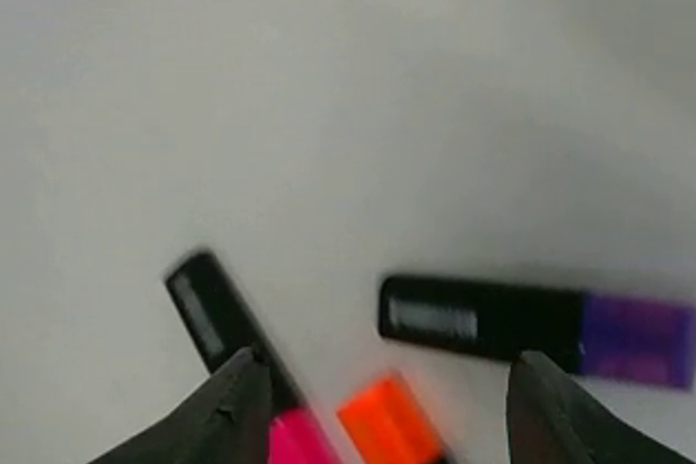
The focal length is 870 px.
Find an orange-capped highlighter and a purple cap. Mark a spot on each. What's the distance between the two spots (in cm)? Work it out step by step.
Orange-capped highlighter: pixel (396, 440), depth ~ 29.6 cm
Purple cap: pixel (637, 341), depth ~ 25.2 cm
Offset across the image ~ 8.0 cm
Depth offset = 29.6 - 25.2 = 4.4 cm
Straight-line distance = sqrt(offset across the image**2 + depth offset**2) = sqrt(8.0**2 + 4.4**2) = 9.1 cm
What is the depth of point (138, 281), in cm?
36.1
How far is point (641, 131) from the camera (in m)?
0.262
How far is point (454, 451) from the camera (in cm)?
30.0
